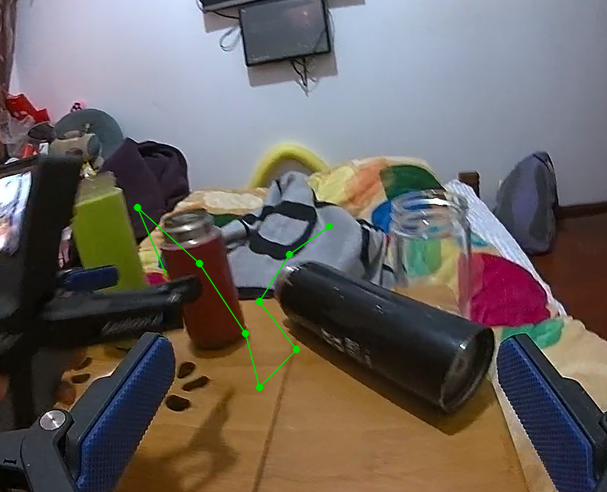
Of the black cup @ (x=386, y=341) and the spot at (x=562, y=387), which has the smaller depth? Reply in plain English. The spot at (x=562, y=387) is closest.
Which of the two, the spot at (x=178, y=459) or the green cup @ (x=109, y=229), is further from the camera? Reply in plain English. The green cup @ (x=109, y=229).
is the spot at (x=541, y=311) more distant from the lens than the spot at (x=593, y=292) No
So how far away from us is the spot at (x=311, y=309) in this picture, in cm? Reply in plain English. I'd estimate 32.4 cm.
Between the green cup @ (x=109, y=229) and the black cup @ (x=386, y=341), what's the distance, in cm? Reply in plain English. I get 27.6 cm.
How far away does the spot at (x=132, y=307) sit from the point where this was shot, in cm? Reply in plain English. 19.3 cm.
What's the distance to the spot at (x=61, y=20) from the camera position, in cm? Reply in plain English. Close to 164.4 cm.
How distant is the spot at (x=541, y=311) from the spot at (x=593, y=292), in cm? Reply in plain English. Somewhere around 108.2 cm.
